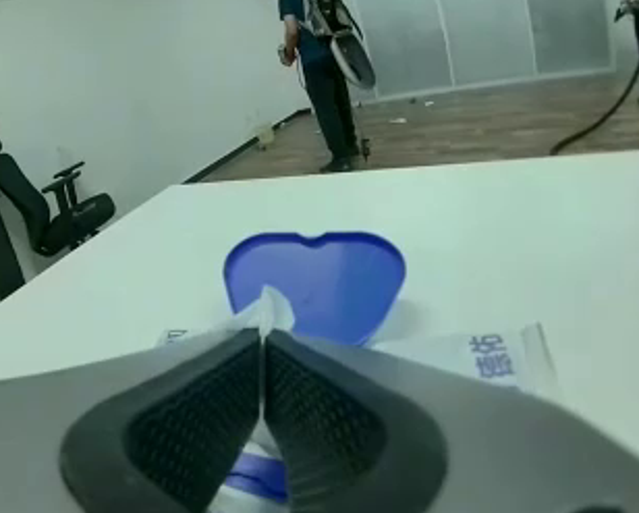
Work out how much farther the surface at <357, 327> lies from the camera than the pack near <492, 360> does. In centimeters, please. 2.9
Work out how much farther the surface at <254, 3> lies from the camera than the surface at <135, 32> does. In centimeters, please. 127.4
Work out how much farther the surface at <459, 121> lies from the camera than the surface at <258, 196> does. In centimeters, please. 222.6
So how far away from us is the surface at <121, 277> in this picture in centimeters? 30.2
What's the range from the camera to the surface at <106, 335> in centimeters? 22.9
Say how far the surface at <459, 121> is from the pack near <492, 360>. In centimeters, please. 302.3
